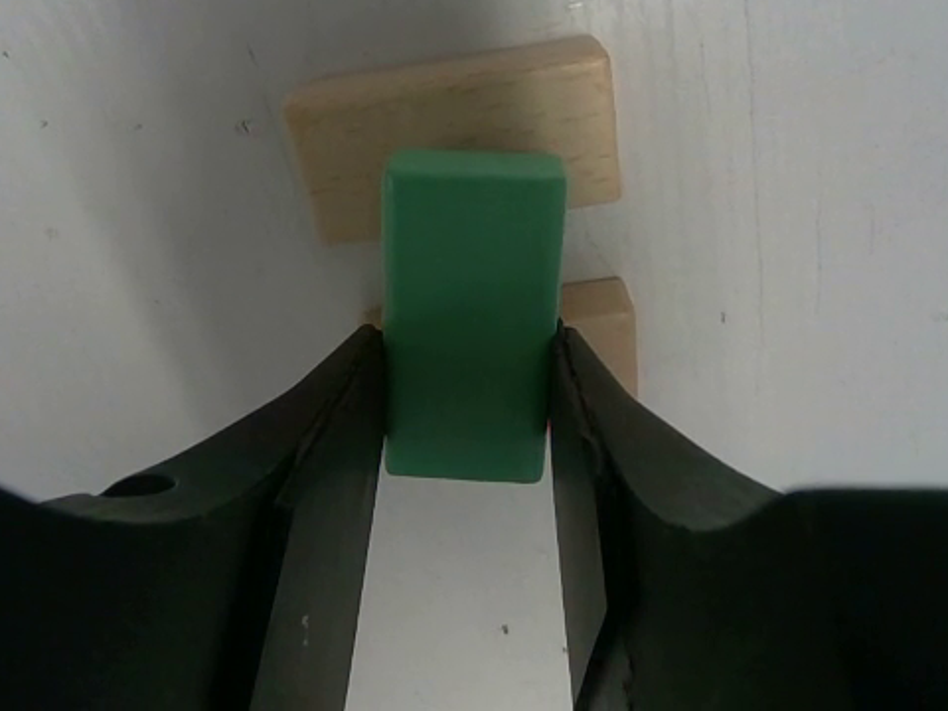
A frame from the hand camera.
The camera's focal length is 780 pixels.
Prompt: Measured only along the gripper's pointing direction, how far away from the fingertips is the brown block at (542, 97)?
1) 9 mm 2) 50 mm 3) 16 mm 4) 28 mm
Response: 4)

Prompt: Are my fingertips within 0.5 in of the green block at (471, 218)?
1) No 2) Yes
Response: 1)

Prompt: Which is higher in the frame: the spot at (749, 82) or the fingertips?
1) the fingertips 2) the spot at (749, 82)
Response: 2)

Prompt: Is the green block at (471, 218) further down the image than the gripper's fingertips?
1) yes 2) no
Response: 2)

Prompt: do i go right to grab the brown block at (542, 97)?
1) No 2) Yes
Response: 2)

